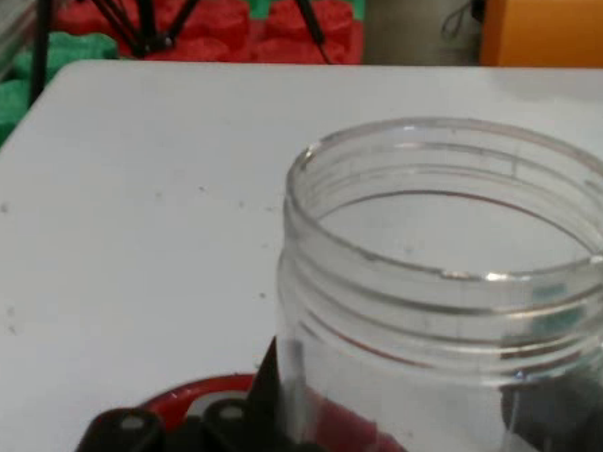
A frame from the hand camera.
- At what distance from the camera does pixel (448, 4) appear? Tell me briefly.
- Depth: 97.9 inches.
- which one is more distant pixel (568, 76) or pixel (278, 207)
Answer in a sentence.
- I think pixel (568, 76).
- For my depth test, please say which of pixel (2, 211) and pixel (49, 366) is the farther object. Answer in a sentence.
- The more distant is pixel (2, 211).
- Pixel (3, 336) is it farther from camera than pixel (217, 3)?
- Nope.
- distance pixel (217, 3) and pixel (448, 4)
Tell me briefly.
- Just about 58.7 inches.
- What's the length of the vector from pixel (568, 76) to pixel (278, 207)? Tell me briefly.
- Somewhere around 14.4 inches.
